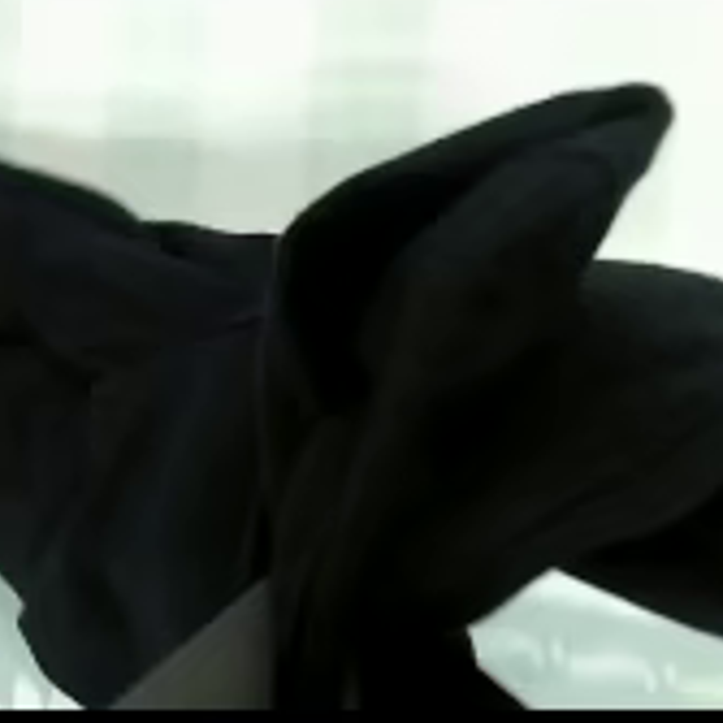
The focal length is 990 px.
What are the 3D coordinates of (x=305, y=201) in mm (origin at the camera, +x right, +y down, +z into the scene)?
(-19, -55, 343)

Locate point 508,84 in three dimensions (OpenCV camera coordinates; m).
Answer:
(0.046, -0.087, 0.320)

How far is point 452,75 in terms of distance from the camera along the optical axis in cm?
32.4

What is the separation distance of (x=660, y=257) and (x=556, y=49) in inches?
2.82

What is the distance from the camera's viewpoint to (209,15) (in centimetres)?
34.5

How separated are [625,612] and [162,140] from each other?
0.227 m

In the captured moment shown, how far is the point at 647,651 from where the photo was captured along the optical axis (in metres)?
0.324

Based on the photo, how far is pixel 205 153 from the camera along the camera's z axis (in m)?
0.352

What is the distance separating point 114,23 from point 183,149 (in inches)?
2.03

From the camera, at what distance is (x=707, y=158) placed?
0.306 m

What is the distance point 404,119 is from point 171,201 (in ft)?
0.294

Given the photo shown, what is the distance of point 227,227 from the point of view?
352 mm

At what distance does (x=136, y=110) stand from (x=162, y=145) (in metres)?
0.016

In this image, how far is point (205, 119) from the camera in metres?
0.350

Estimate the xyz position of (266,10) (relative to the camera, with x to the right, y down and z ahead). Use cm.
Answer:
(-3.2, -11.9, 33.9)

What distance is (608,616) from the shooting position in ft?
1.071

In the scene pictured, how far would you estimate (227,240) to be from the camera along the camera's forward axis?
1.145 feet
